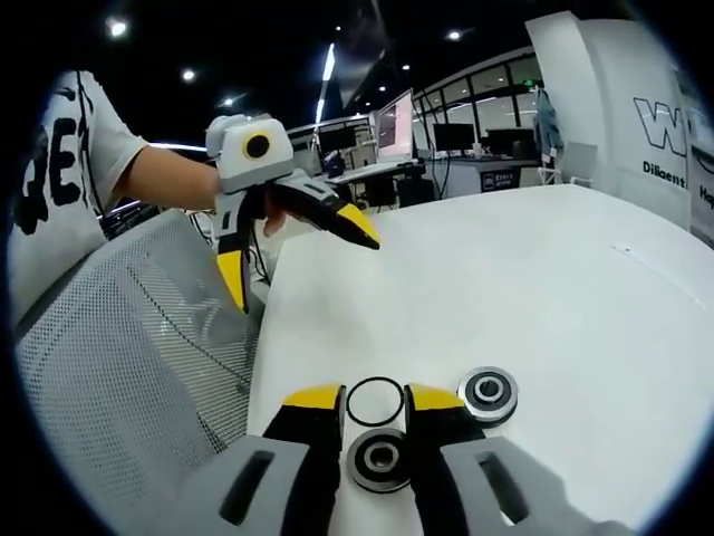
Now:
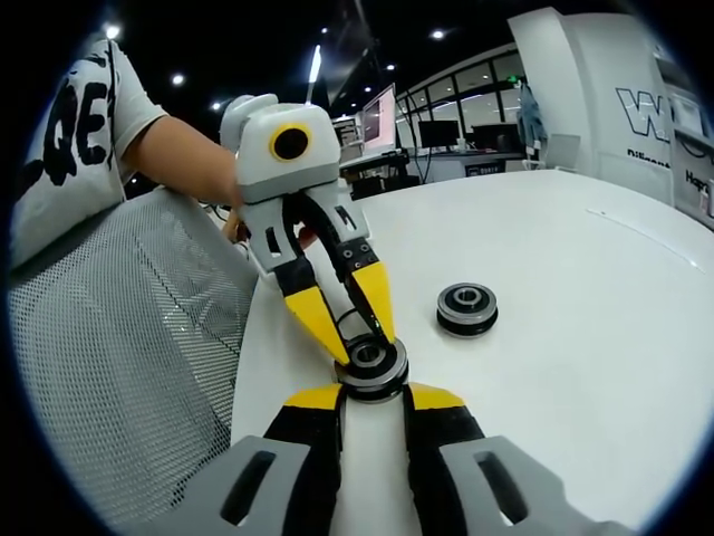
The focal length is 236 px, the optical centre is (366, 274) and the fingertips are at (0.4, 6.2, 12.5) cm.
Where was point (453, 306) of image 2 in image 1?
[475, 402]
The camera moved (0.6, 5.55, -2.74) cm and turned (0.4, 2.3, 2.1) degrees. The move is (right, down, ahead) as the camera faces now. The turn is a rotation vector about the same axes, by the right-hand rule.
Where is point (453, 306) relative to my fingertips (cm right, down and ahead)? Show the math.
Same point in image 1: (475, 402)
Lens distortion: too large to triangulate
Depth ≈ 14.9 cm
Right of the camera ≈ 5.8 cm
Down from the camera ≈ 2.1 cm
From the fingertips = (right, down, depth) - fingertips = (5.8, 2.1, 14.9) - (0.4, 6.2, 12.5) = (5.4, -4.1, 2.4) cm
Would the fingertips close on that exact spot? no
